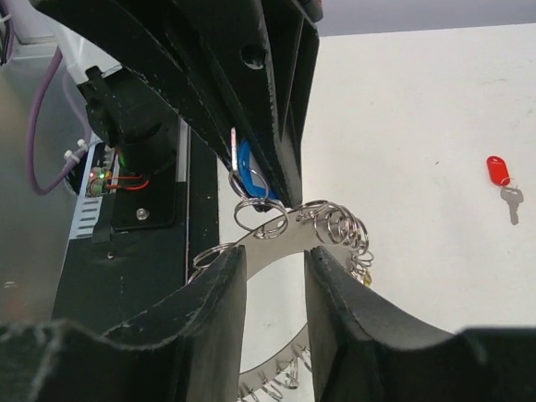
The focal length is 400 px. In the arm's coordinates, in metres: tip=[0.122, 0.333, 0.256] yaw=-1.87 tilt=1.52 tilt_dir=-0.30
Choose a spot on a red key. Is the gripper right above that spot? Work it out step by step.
Red key: pixel (497, 166)
Where the gripper would land: (283, 396)
Error right in the image ≈ 0.264 m
Error up in the image ≈ 0.256 m
Image right, in the arm's axes = (cos(yaw), sin(yaw)) = (cos(-1.87), sin(-1.87)) = (-0.295, -0.956)
Image up, in the arm's axes = (-sin(yaw), cos(yaw)) = (0.956, -0.295)
Move = error right * image right + error up * image up = 0.264 * (-0.295, -0.956) + 0.256 * (0.956, -0.295) = (0.167, -0.328) m
Target = tip + move = (0.122, 0.333) + (0.167, -0.328) = (0.289, 0.005) m
Length of the move = sqrt(0.167^2 + (-0.328)^2) = 0.368 m
Lined up (within 0.02 m)? 0.368 >= 0.02, so no
